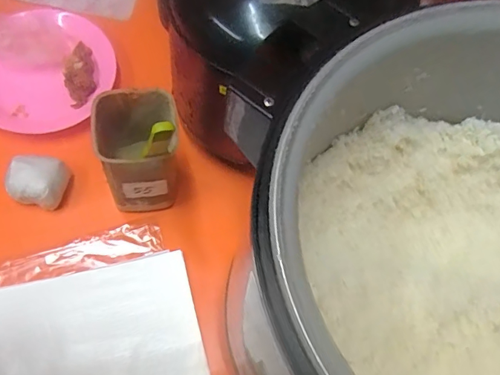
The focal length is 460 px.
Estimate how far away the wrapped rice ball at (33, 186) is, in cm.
60.8
